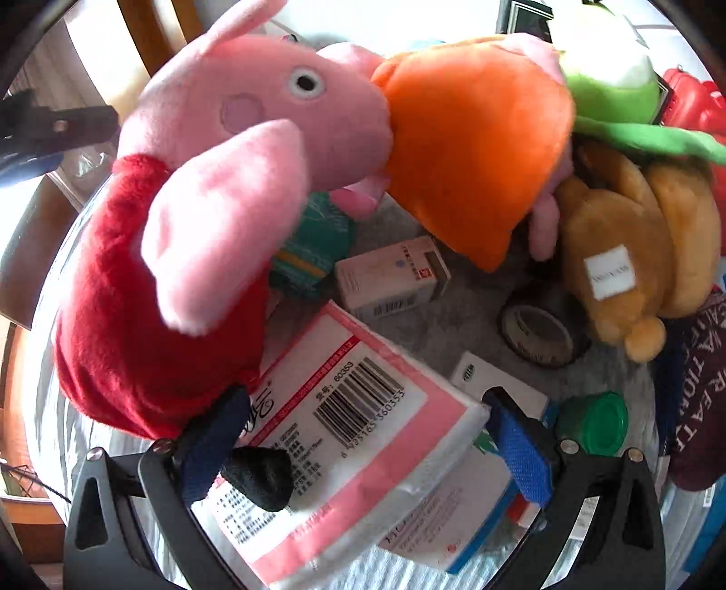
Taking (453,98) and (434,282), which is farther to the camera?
(434,282)

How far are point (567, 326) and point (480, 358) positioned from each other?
0.058m

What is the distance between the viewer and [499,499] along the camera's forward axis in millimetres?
124

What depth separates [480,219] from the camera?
114 millimetres

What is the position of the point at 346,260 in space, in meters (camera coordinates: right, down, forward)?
(-0.009, -0.026, 0.157)

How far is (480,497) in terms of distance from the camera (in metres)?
0.127

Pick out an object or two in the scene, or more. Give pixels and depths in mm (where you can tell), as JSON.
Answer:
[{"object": "tape roll", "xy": [540, 333], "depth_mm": 152}, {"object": "pink tissue pack", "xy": [359, 435]}]

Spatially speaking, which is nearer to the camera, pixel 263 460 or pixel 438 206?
pixel 263 460

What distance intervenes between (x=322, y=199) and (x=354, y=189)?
1.9 centimetres

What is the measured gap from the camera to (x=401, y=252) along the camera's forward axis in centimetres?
15.6

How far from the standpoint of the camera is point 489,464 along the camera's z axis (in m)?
0.134

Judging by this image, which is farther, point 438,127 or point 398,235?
point 398,235

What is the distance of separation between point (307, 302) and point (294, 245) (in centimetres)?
4.8

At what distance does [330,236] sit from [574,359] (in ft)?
0.507

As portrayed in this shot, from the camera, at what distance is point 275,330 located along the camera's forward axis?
0.170 metres

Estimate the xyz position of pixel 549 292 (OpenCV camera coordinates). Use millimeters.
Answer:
(96, -8, 121)

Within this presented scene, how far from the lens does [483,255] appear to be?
0.135 metres

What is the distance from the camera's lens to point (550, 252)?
0.409ft
